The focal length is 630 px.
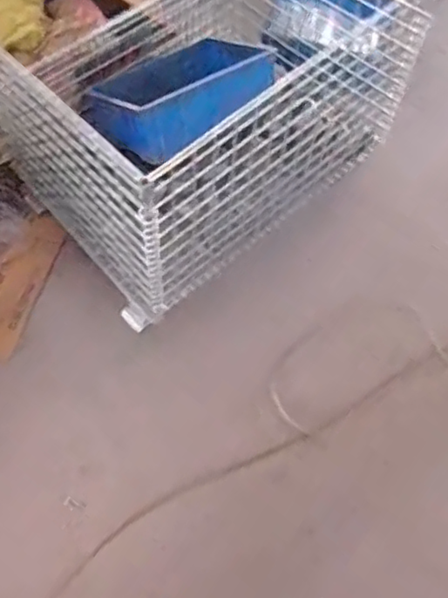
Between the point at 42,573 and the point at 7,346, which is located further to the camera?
the point at 7,346

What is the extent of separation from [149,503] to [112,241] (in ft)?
1.881

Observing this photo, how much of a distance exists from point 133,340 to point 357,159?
76.3cm

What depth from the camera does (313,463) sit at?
1460 millimetres

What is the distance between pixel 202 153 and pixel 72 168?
1.032ft

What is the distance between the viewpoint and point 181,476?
1.423 meters

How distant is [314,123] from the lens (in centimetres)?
134.8

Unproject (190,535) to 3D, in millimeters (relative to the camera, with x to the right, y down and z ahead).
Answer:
(-75, 506, 1407)

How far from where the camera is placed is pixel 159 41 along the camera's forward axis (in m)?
1.695

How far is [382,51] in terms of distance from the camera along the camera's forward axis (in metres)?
1.335

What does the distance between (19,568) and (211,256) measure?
2.571 feet

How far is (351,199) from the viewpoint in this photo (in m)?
1.757

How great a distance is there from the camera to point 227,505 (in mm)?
1427

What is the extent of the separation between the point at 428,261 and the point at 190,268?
69.7 cm

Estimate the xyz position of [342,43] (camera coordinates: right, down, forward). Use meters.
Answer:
(0.243, -0.523, 1.257)

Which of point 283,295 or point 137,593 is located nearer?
point 137,593

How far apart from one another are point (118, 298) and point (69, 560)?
599 millimetres

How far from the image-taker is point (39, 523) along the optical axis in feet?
4.584

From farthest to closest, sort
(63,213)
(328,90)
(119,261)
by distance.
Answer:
(63,213)
(119,261)
(328,90)

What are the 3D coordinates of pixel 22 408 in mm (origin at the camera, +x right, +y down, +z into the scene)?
(-484, 260, 1503)

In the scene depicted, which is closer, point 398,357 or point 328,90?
point 328,90

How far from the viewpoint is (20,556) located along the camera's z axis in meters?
1.367

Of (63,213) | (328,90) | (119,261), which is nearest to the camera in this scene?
(328,90)
